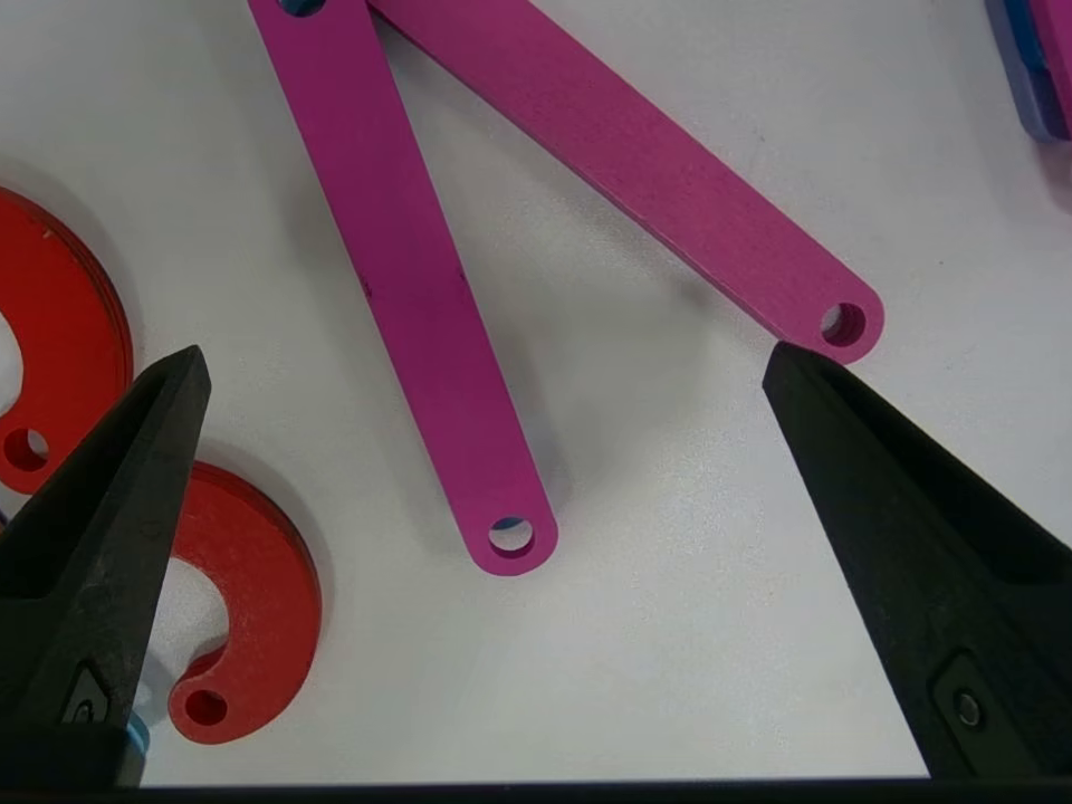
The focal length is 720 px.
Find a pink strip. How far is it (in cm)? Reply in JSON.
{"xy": [326, 54], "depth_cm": 13.2}
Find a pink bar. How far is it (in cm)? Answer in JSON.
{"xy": [495, 42], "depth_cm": 13.3}
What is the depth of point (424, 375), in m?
0.147
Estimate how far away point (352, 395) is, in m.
0.156
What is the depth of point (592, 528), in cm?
16.4
